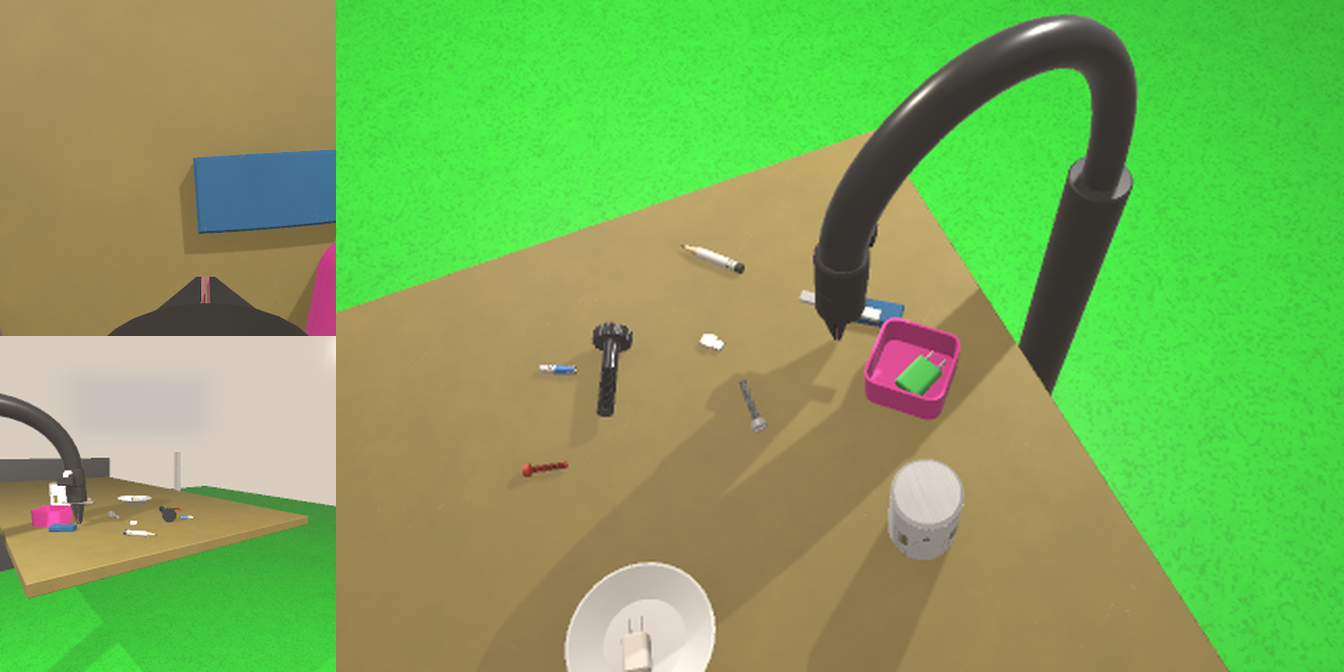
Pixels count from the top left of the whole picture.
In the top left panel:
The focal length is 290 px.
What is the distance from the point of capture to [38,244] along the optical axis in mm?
150

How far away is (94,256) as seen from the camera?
0.472ft

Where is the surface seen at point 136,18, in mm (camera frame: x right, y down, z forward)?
(-18, -76, 137)

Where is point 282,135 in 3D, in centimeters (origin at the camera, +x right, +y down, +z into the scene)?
(5.2, -1.5, 12.7)

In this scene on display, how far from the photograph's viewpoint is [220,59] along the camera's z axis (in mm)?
130

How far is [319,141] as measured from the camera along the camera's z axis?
123 mm

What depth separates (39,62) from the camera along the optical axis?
0.483ft

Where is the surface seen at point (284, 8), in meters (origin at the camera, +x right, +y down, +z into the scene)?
(0.056, -0.081, 0.124)

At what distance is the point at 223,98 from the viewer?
0.131 meters

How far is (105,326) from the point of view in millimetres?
145

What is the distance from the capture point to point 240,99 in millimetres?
129

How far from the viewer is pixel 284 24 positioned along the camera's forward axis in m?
0.124

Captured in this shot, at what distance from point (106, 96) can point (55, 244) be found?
82 millimetres
